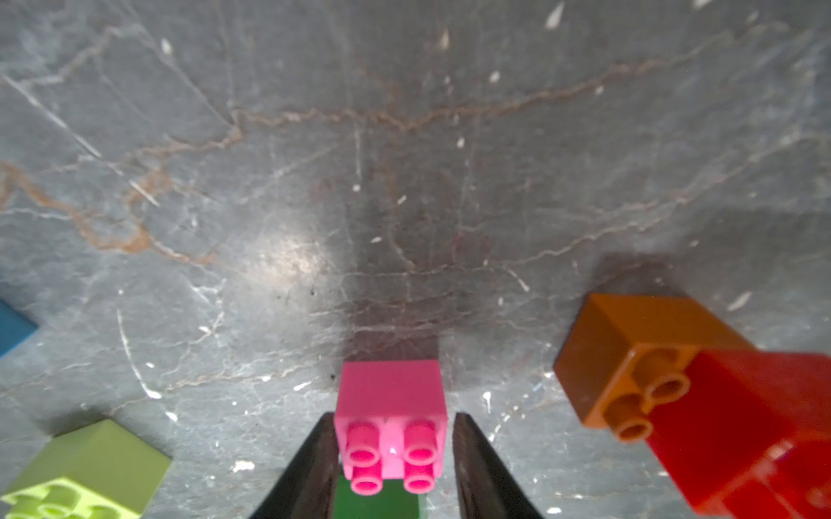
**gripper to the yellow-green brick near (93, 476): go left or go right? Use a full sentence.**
Relative to my fingers, the yellow-green brick near (93, 476) is on my left.

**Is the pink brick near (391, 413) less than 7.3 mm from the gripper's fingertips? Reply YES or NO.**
NO.

